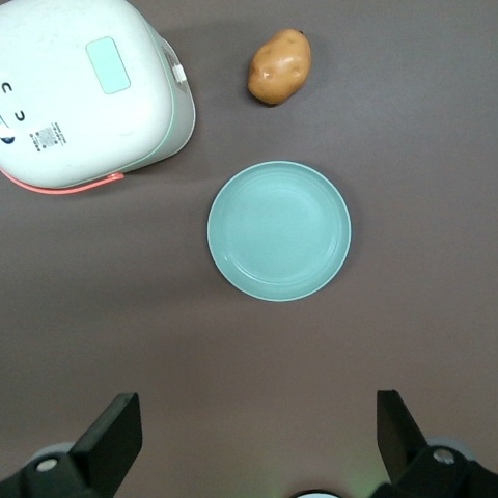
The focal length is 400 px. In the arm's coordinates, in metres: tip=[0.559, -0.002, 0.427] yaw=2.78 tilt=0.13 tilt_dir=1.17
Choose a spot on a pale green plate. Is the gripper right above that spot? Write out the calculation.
Pale green plate: at (280, 229)
Where the gripper would land: (283, 212)
Offset right in the image ~ -0.004 m
Offset up in the image ~ -0.025 m
Image right, in the arm's axes = (cos(yaw), sin(yaw)) = (cos(2.78), sin(2.78)) = (-0.935, 0.354)
Image up, in the arm's axes = (-sin(yaw), cos(yaw)) = (-0.354, -0.935)
Move = offset right * image right + offset up * image up = -0.004 * (-0.935, 0.354) + (-0.025) * (-0.354, -0.935) = (0.013, 0.022) m
Target = tip + move = (0.559, -0.002) + (0.013, 0.022) = (0.572, 0.020) m
Length of the move = sqrt(0.013**2 + 0.022**2) = 0.026 m
Lined up (within 0.02 m)? 0.026 >= 0.02, so no
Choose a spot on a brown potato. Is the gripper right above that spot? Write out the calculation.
Brown potato: at (280, 67)
Where the gripper would land: (283, 212)
Offset right in the image ~ 0.001 m
Offset up in the image ~ 0.180 m
Image right, in the arm's axes = (cos(yaw), sin(yaw)) = (cos(2.78), sin(2.78)) = (-0.935, 0.354)
Image up, in the arm's axes = (-sin(yaw), cos(yaw)) = (-0.354, -0.935)
Move = offset right * image right + offset up * image up = 0.001 * (-0.935, 0.354) + 0.180 * (-0.354, -0.935) = (-0.065, -0.168) m
Target = tip + move = (0.559, -0.002) + (-0.065, -0.168) = (0.494, -0.170) m
Length of the move = sqrt((-0.065)**2 + (-0.168)**2) = 0.180 m
Lined up (within 0.02 m)? 0.180 >= 0.02, so no
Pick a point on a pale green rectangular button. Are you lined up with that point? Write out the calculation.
Pale green rectangular button: at (110, 63)
Where the gripper would land: (283, 212)
Offset right in the image ~ -0.145 m
Offset up in the image ~ 0.164 m
Image right, in the arm's axes = (cos(yaw), sin(yaw)) = (cos(2.78), sin(2.78)) = (-0.935, 0.354)
Image up, in the arm's axes = (-sin(yaw), cos(yaw)) = (-0.354, -0.935)
Move = offset right * image right + offset up * image up = -0.145 * (-0.935, 0.354) + 0.164 * (-0.354, -0.935) = (0.078, -0.205) m
Target = tip + move = (0.559, -0.002) + (0.078, -0.205) = (0.637, -0.207) m
Length of the move = sqrt(0.078**2 + (-0.205)**2) = 0.219 m
Lined up (within 0.02 m)? 0.219 >= 0.02, so no
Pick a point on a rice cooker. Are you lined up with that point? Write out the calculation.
Rice cooker: at (71, 89)
Where the gripper would land: (283, 212)
Offset right in the image ~ -0.184 m
Offset up in the image ~ 0.143 m
Image right, in the arm's axes = (cos(yaw), sin(yaw)) = (cos(2.78), sin(2.78)) = (-0.935, 0.354)
Image up, in the arm's axes = (-sin(yaw), cos(yaw)) = (-0.354, -0.935)
Move = offset right * image right + offset up * image up = -0.184 * (-0.935, 0.354) + 0.143 * (-0.354, -0.935) = (0.121, -0.199) m
Target = tip + move = (0.559, -0.002) + (0.121, -0.199) = (0.680, -0.201) m
Length of the move = sqrt(0.121**2 + (-0.199)**2) = 0.233 m
Lined up (within 0.02 m)? 0.233 >= 0.02, so no
